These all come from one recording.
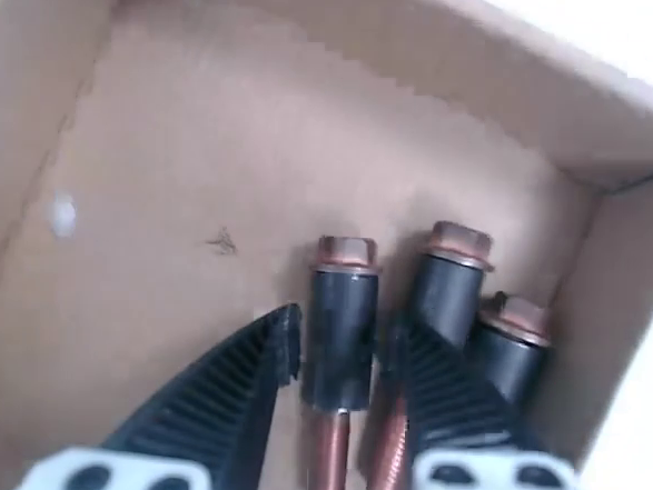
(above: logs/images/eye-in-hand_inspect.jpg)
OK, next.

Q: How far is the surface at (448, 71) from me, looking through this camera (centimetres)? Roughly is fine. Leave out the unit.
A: 15
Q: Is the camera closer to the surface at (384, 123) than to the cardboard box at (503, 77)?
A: Nope
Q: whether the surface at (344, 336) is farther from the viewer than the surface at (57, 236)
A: Nope
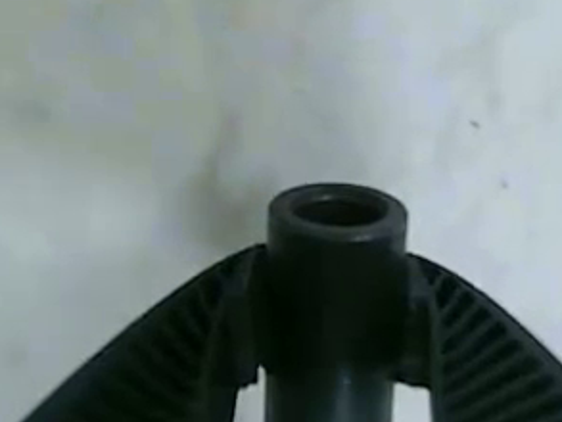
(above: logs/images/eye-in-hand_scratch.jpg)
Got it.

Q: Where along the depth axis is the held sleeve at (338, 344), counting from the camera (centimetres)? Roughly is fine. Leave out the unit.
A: 12
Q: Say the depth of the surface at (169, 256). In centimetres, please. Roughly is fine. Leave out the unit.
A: 14
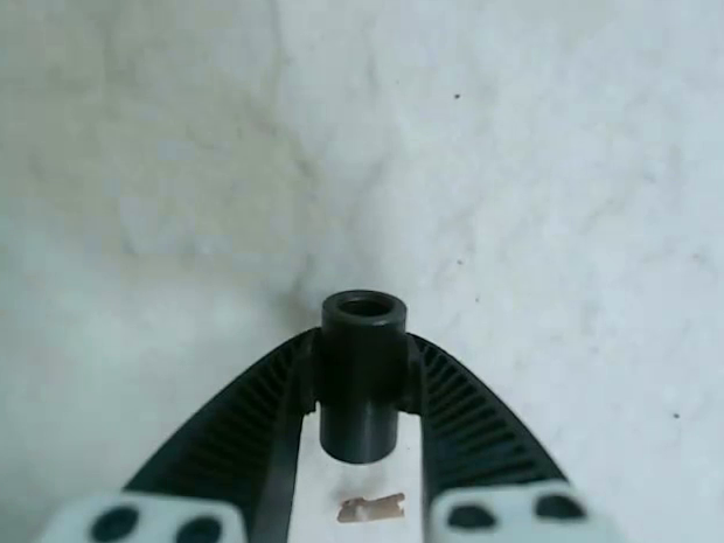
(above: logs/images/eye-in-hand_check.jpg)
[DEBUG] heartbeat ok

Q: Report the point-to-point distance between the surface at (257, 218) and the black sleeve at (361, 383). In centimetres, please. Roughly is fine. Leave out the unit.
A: 5
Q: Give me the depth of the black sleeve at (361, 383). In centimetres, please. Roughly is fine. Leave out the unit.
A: 12
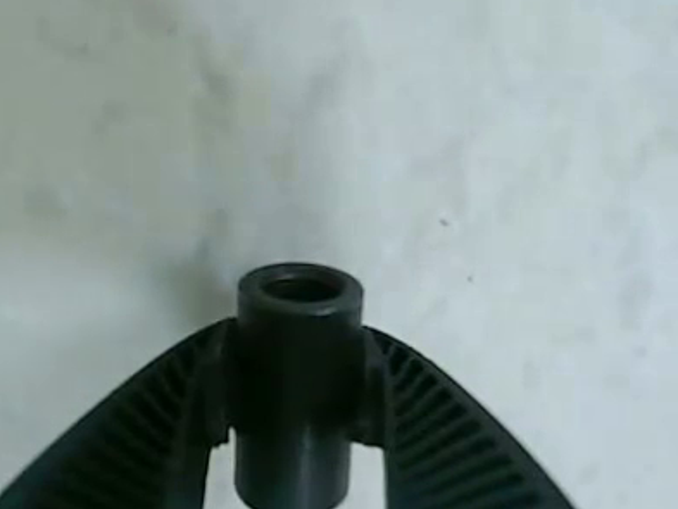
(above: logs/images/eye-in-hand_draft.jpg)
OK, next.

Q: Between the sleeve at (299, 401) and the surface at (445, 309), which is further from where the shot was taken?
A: surface at (445, 309)
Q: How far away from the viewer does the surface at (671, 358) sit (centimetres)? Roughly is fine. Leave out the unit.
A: 15
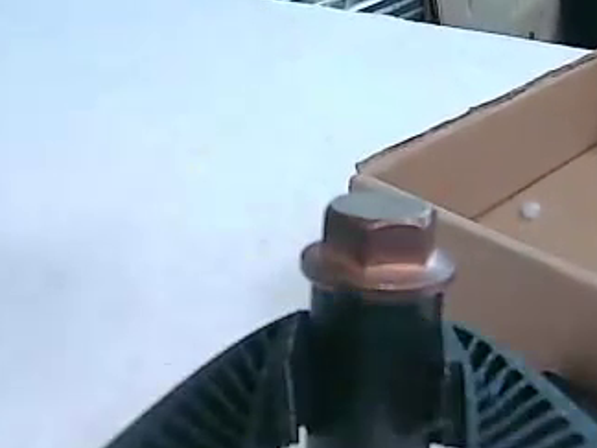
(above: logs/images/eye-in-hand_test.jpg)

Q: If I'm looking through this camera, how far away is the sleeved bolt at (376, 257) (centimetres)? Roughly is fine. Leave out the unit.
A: 12
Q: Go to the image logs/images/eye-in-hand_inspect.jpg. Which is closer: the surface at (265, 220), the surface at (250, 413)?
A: surface at (250, 413)
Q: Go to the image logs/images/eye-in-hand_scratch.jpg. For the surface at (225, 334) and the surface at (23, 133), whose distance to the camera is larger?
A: surface at (23, 133)
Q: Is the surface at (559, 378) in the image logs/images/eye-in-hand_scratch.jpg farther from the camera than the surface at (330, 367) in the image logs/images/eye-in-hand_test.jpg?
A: Nope
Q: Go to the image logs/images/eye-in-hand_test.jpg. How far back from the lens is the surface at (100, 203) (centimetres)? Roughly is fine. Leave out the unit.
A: 37
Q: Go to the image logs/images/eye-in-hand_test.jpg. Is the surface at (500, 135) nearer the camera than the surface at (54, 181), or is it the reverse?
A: surface at (500, 135)
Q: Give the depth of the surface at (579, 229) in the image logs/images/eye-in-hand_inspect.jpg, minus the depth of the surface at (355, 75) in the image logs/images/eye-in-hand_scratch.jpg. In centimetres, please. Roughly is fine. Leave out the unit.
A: 3
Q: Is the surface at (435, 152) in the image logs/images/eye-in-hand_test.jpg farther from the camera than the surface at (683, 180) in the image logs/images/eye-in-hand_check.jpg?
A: Yep
